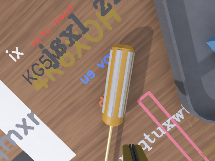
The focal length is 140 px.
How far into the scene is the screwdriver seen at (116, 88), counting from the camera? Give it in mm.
121 mm
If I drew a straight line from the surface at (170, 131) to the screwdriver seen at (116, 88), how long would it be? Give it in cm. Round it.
8 cm
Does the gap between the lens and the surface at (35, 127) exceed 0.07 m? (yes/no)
yes
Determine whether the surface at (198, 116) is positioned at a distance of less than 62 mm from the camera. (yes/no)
no
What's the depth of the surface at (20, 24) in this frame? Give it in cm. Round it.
13 cm
